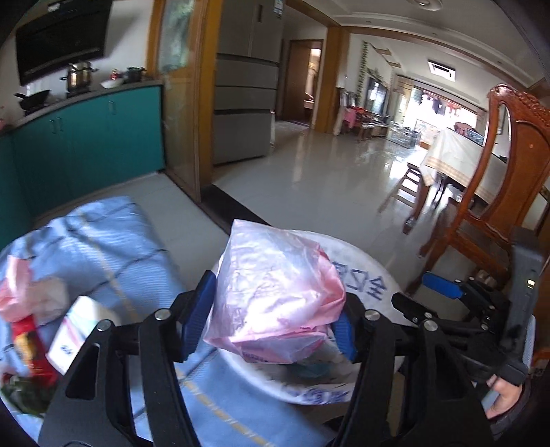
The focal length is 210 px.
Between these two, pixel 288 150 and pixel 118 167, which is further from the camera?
pixel 288 150

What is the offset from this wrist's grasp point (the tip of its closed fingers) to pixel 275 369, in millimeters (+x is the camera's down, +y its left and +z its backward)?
(111, -9, -39)

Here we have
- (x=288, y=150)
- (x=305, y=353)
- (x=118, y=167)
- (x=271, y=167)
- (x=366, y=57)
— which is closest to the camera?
(x=305, y=353)

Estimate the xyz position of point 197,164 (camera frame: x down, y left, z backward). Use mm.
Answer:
(-333, 403, -1156)

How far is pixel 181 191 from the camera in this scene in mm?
1398

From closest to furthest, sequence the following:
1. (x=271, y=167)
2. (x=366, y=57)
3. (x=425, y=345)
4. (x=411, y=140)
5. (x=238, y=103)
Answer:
(x=425, y=345)
(x=238, y=103)
(x=271, y=167)
(x=366, y=57)
(x=411, y=140)

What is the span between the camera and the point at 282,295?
8.5 cm

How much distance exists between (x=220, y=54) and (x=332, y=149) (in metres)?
2.069

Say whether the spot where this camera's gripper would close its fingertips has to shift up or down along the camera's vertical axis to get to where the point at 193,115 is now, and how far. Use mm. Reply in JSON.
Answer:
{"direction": "up", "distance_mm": 612}

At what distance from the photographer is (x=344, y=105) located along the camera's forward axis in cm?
349.1

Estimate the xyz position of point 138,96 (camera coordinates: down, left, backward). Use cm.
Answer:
(-90.6, 93.0, -112.5)

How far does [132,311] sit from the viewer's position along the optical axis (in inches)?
7.49

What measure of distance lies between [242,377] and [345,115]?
4199 millimetres

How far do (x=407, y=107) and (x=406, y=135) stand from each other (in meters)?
1.017

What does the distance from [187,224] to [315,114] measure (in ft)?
12.391

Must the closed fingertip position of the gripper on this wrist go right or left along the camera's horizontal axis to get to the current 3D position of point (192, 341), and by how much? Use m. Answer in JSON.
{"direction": "left", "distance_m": 0.030}

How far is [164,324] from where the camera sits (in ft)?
0.219

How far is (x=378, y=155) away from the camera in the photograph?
2978mm

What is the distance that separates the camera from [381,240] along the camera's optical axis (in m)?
1.177

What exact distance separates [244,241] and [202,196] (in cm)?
132.7

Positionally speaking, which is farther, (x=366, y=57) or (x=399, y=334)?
(x=366, y=57)

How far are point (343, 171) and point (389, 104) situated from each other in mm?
4755

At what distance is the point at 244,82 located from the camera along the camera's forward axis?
1495mm

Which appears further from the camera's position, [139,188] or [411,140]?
[411,140]

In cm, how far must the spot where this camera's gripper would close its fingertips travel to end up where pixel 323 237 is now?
25.2

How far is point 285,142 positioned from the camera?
2.745 metres

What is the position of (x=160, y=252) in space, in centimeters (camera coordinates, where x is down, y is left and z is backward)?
(4.6, 15.4, -27.6)
